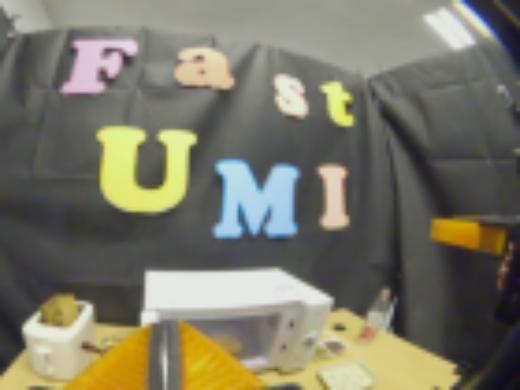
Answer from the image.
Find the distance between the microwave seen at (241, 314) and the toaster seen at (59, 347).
39.1 centimeters
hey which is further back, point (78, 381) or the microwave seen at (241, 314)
the microwave seen at (241, 314)
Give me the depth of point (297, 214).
107.1 centimeters
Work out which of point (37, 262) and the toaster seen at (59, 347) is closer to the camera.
the toaster seen at (59, 347)
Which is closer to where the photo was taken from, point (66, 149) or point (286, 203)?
point (66, 149)
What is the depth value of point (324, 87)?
133.9 centimeters
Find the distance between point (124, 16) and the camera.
161.6 centimeters
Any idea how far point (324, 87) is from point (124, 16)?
190.5 centimeters
